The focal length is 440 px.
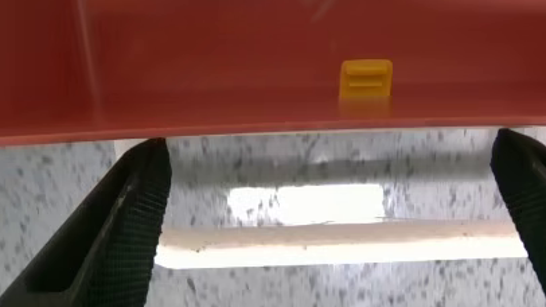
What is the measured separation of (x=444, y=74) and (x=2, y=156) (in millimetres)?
177

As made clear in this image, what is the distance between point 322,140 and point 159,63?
6.9cm

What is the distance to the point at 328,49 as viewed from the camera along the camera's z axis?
6.21 inches

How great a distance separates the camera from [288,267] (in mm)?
192

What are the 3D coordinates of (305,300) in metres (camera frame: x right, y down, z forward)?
(0.015, 0.067, 0.196)

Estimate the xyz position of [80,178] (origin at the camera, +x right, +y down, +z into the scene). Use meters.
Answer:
(-0.079, 0.010, 0.182)

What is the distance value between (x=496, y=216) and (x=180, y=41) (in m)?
0.149

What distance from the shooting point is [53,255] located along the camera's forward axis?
3.10 inches

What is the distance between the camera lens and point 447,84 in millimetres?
159

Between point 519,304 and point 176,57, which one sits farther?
point 519,304

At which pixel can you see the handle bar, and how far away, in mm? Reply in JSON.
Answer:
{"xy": [339, 243], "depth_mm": 186}

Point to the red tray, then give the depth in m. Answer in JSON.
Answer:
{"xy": [213, 32], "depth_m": 0.158}

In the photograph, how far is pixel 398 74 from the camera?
0.159m

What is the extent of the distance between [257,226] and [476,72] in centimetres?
10.7

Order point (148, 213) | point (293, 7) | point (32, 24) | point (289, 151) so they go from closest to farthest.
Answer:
1. point (148, 213)
2. point (32, 24)
3. point (293, 7)
4. point (289, 151)

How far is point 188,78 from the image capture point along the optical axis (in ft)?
0.534

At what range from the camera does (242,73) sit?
0.529ft

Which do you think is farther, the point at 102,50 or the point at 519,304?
the point at 519,304

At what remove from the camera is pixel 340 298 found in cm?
19.6
